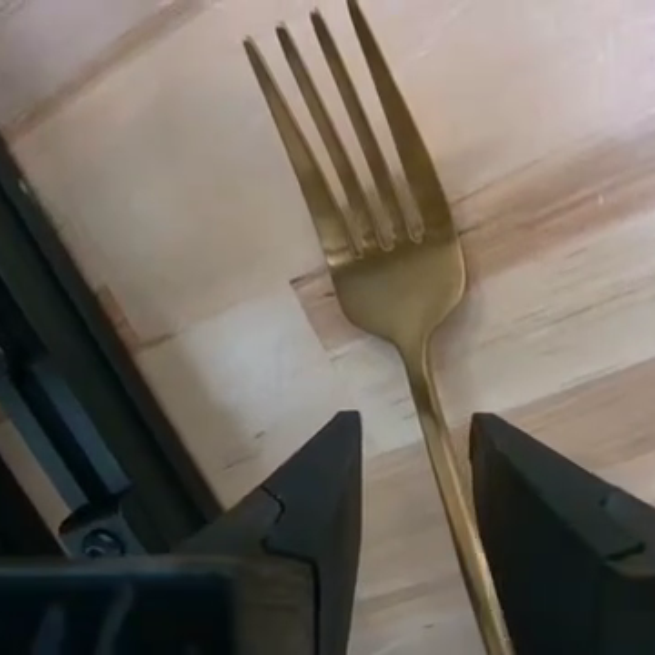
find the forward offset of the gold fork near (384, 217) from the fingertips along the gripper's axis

around 2.0 cm

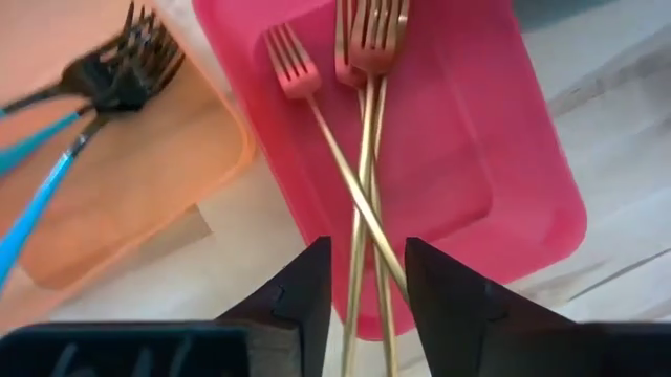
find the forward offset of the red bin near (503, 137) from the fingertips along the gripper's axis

around 9.4 cm

